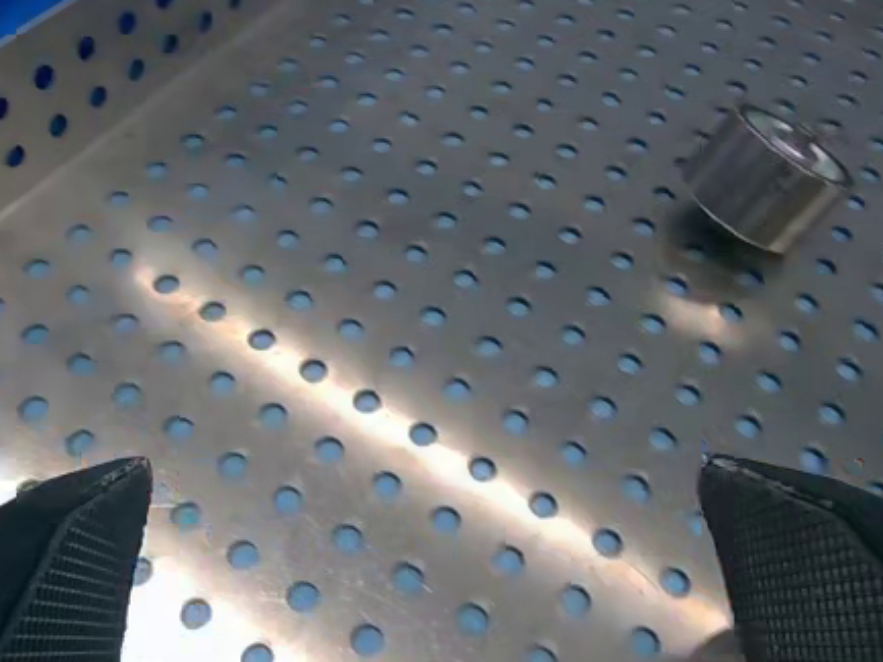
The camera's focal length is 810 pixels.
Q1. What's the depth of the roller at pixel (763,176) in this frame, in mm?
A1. 212 mm

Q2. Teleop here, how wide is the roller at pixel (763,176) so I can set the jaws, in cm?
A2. 3.6 cm

